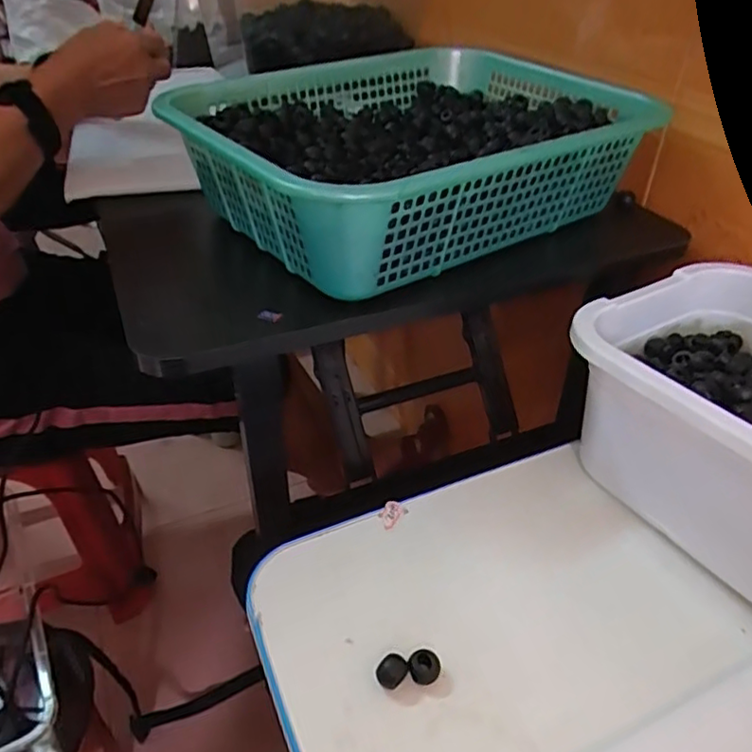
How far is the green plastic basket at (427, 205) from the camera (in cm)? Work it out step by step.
Opposite edges: (202, 189), (671, 118)
Physical size ≈ 43.5 cm
Size in the image = √((671 − 202)² + (189 − 118)²) = 474 px
Focal length ≈ 620 px
Distance = focal length × physical size / size in the image = 620 × 43.5 / 474 = 56.9 cm
